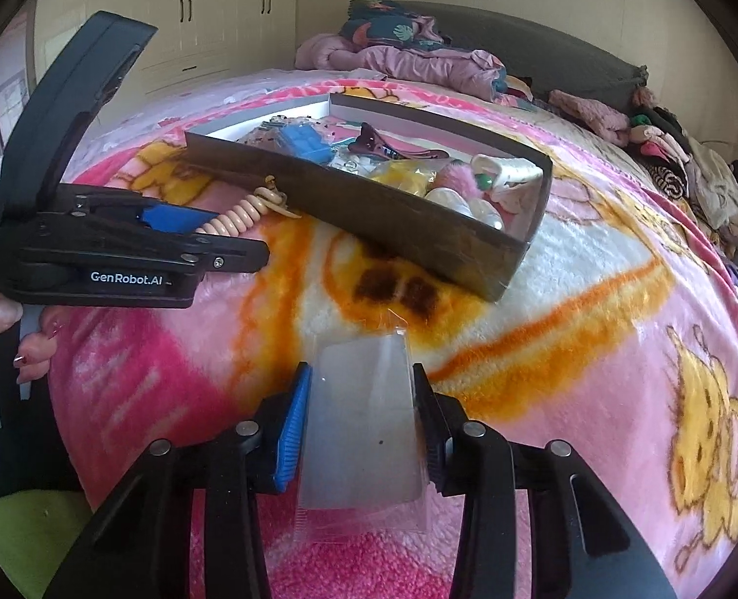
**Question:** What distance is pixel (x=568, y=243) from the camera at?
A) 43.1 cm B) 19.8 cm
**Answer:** B

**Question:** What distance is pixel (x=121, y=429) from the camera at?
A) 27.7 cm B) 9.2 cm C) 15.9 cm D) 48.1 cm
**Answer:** B

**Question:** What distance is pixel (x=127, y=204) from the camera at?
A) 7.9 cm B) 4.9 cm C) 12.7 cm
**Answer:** C

